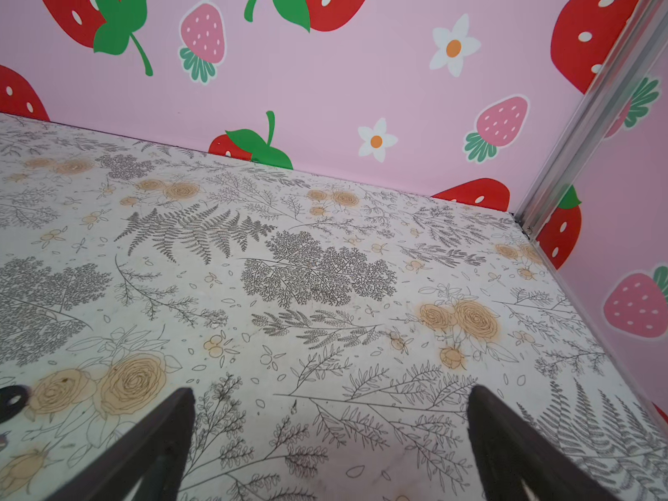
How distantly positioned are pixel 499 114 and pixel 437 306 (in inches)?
11.96

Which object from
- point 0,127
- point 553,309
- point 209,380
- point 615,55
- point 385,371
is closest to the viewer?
point 209,380

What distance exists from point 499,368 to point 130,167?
0.49 metres

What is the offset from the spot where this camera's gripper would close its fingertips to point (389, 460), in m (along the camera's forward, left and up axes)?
(0.079, -0.036, -0.072)

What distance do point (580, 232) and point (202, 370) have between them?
19.01 inches

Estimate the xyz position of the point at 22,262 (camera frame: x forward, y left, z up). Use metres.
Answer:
(0.240, 0.270, -0.010)

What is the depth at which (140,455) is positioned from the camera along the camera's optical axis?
70 mm

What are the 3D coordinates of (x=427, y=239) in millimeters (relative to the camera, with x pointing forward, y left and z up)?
(358, -119, 14)

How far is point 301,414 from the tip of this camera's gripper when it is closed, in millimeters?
106

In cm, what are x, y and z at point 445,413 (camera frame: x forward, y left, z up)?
(20.0, -7.8, -10.7)

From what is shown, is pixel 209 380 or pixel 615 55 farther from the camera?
pixel 615 55

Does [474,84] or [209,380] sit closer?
[209,380]

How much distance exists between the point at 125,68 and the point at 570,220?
0.71m

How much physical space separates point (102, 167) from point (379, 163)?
399 millimetres

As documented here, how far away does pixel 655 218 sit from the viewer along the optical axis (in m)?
0.30

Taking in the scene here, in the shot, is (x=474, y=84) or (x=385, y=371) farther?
(x=474, y=84)

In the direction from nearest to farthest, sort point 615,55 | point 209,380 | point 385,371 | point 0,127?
1. point 209,380
2. point 385,371
3. point 615,55
4. point 0,127

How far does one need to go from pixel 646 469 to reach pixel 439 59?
42.8 cm

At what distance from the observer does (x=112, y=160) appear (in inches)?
15.25

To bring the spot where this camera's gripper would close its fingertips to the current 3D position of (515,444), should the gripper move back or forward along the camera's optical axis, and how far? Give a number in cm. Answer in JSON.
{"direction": "back", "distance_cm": 2.3}

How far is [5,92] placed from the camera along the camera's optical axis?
0.47m

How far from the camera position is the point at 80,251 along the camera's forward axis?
259 millimetres

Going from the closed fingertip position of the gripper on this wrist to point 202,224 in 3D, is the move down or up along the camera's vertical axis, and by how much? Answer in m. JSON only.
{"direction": "up", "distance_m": 0.076}

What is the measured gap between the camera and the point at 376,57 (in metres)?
0.38

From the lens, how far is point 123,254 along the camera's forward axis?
0.865 ft

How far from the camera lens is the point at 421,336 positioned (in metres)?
0.25

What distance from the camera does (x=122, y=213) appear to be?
30.7 centimetres
